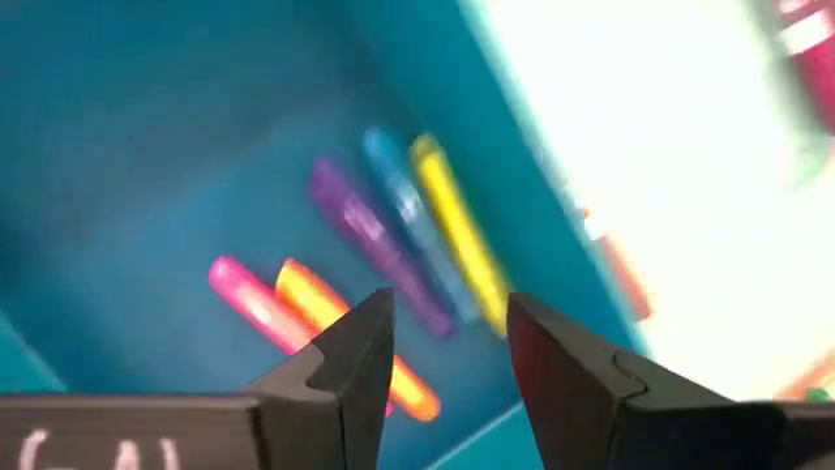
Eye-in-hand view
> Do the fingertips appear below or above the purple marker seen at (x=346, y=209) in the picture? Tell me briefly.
In the picture, the fingertips are below the purple marker seen at (x=346, y=209).
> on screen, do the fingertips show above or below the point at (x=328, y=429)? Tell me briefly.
In the image, the fingertips are above the point at (x=328, y=429).
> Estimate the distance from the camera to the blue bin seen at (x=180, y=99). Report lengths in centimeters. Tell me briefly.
Estimated at 14.9 cm.
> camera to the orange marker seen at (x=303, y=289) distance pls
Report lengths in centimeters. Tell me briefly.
Around 15.7 cm.
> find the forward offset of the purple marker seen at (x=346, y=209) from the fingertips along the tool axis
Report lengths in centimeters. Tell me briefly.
I'd say 5.5 cm.
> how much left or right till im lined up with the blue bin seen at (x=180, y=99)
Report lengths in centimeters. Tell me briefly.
That's 9.5 cm left.
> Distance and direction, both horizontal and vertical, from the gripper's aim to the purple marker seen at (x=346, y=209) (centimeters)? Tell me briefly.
Approximately 3.8 cm left and 1.2 cm up.
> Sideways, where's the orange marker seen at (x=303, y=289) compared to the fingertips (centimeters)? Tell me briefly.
Close to 5.4 cm left.
